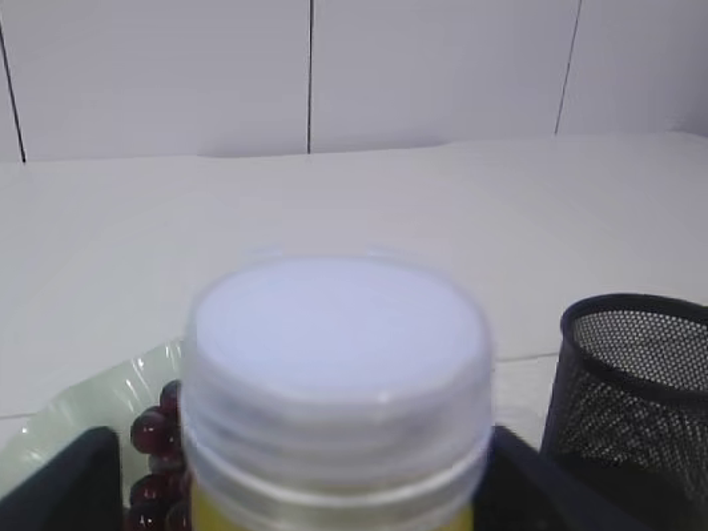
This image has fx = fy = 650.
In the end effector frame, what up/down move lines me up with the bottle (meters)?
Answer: up 0.037m
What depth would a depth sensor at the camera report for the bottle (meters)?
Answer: ~0.071m
